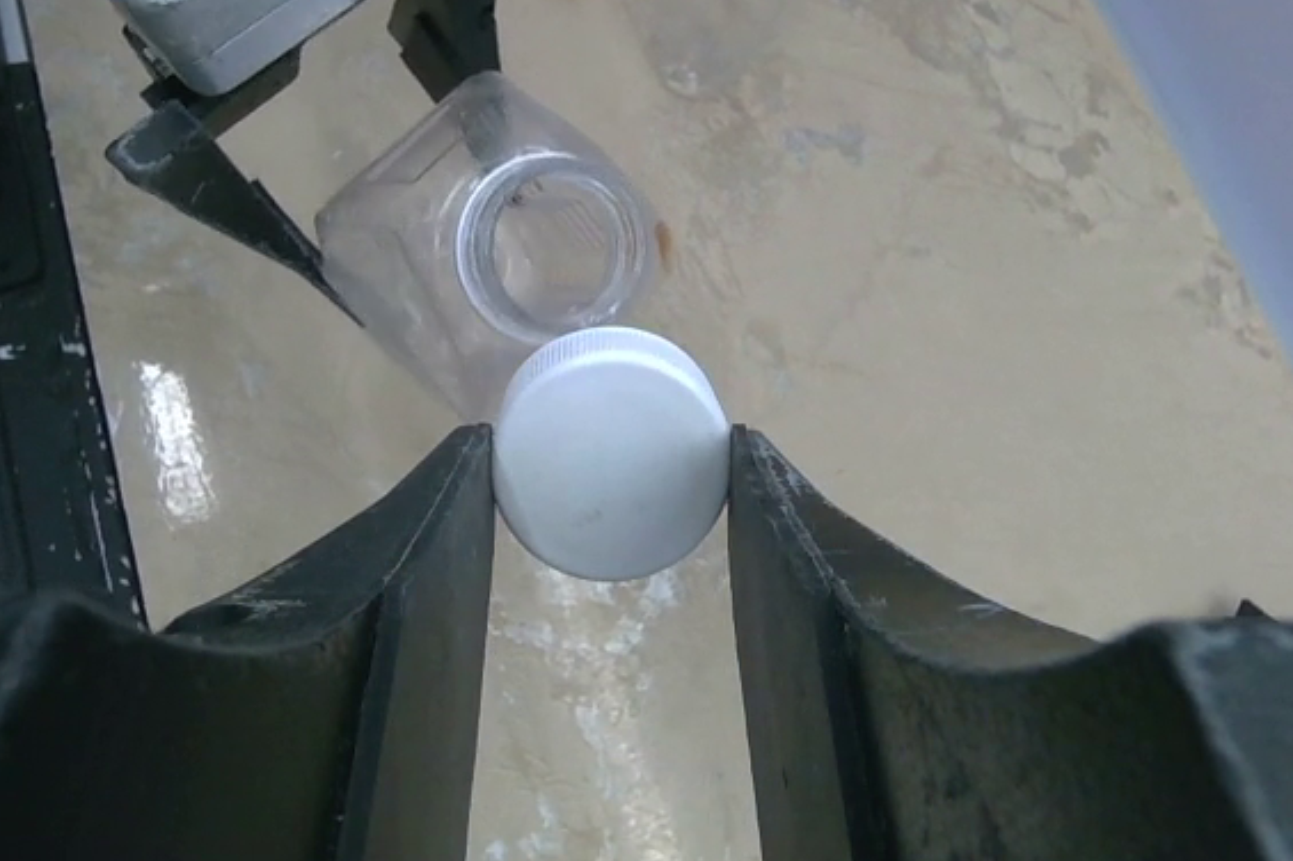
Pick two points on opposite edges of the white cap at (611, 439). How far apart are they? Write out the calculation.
Real size ≈ 4.0 cm
Edges: (611, 326), (611, 580)
Size in the image = 580 - 326 = 254 px
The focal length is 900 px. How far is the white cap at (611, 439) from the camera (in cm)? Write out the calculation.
Distance from the camera = focal length * real size / size in the image = 900 * 4.0 / 254 = 14.2 cm
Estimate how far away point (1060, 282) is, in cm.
58.1
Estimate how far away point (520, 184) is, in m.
0.203
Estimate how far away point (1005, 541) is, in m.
0.516
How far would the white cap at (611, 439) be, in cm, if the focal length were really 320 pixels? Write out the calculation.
Distance from the camera = focal length * real size / size in the image = 320 * 4.0 / 254 = 5.0 cm
